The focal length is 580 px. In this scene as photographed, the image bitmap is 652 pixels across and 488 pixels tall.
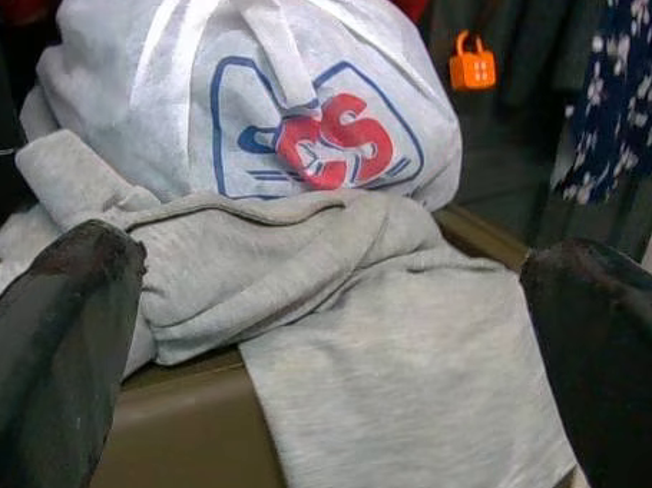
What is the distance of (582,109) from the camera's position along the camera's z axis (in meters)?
0.890

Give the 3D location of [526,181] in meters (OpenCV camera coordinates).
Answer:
(0.350, -0.111, 1.055)

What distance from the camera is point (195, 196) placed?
28.2 centimetres

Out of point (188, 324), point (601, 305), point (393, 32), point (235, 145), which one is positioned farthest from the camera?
point (393, 32)

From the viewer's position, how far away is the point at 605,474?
82mm

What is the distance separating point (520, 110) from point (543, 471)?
28.99 inches

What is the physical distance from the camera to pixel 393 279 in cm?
33.8

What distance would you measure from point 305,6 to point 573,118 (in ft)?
2.026

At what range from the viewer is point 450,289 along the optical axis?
1.137 feet

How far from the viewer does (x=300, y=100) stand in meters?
0.372

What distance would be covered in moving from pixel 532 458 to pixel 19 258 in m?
0.313

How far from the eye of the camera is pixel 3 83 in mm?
299

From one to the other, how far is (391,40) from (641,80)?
0.705 meters

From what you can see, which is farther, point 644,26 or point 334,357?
point 644,26

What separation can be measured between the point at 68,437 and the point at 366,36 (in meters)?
0.419

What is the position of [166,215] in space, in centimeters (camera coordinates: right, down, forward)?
(-7.5, -1.3, 27.0)

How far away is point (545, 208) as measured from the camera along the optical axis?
44.22 inches

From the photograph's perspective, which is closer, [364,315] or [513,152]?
[364,315]

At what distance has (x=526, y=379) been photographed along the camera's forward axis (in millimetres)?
342

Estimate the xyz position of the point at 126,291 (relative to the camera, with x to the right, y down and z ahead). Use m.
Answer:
(-0.032, 0.008, 0.093)

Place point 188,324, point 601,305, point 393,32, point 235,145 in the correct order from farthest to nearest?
1. point 393,32
2. point 235,145
3. point 188,324
4. point 601,305

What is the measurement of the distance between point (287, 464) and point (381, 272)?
0.117 m
